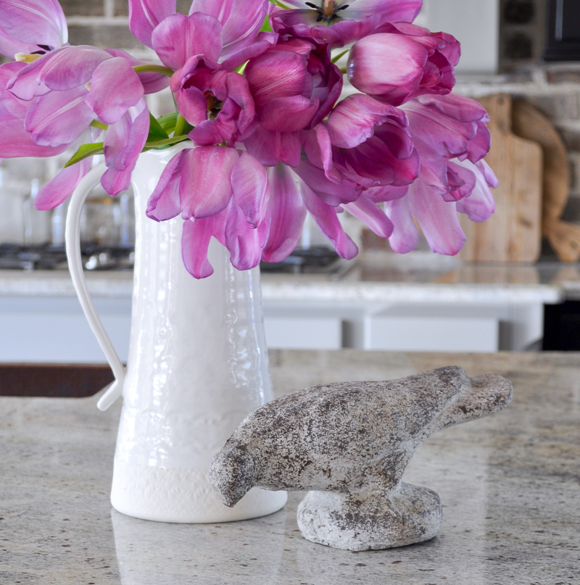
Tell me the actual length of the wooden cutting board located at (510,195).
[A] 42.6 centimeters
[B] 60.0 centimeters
A

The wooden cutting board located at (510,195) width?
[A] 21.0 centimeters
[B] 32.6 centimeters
A

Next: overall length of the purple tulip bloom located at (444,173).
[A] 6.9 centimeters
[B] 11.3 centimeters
B

